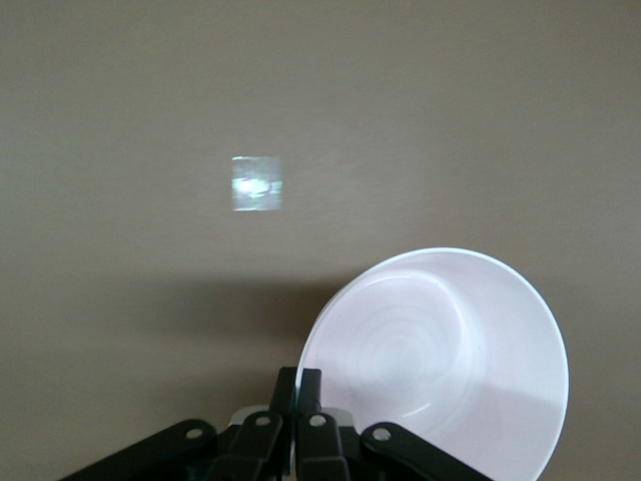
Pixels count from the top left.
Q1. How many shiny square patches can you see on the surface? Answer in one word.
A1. One

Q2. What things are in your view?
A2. A white cup, a small shiny square, and black gripper fingers

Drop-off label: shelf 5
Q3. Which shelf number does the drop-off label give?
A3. Shelf 5

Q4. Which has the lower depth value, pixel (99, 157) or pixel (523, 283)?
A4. pixel (523, 283)

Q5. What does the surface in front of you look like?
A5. It is a plain, smooth, brownish-grey surface.

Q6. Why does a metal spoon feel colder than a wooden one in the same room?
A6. Metal conducts heat away from your hand faster than wood does.

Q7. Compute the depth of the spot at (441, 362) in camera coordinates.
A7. approximately 19.4 cm

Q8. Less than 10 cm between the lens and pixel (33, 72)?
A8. no

